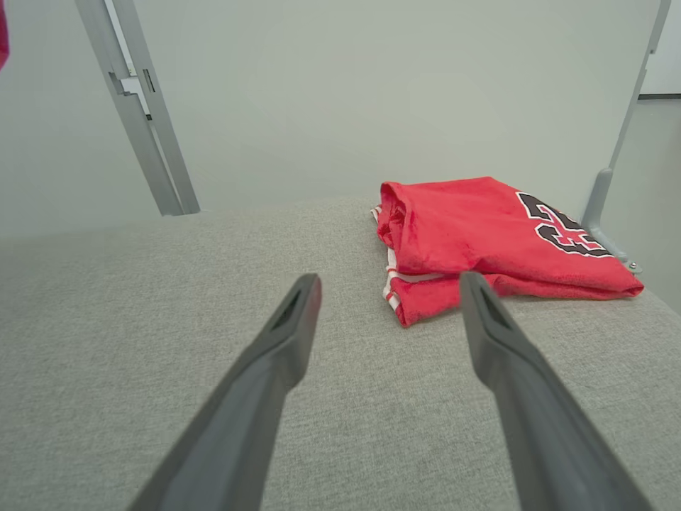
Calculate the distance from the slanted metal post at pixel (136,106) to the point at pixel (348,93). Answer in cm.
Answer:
37.1
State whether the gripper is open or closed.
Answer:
It is open.
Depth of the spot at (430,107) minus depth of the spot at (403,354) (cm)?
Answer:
45.3
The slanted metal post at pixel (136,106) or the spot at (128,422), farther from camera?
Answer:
slanted metal post at pixel (136,106)
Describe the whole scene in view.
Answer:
A folded red garment with white stripes and black-and-white lettering lies on a grey, fabric-like surface. Two dark gripper fingers reach in from the bottom of the view. Behind the surface are a pale panel and grey metal framing.
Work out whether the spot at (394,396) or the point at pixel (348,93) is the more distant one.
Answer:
point at pixel (348,93)
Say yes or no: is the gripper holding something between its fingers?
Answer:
No, nothing is held.
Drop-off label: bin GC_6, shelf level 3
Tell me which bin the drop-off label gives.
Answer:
The label gives bin GC_6.
